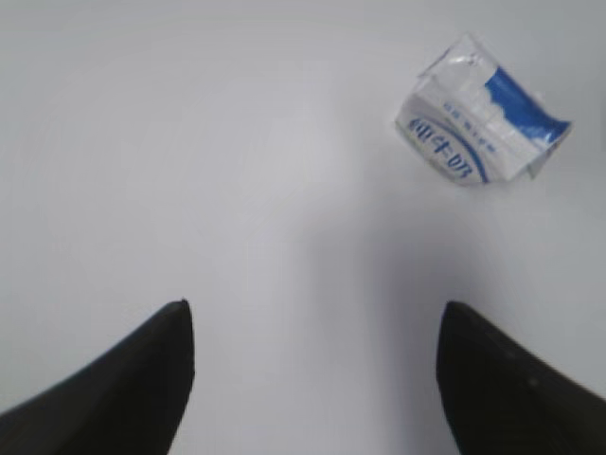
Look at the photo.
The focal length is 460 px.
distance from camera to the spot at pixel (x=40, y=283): 0.34 metres
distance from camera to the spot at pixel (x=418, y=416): 0.34 metres
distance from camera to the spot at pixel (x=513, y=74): 0.32 metres
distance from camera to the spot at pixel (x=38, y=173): 0.33 metres
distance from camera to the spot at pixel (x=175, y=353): 0.11 metres
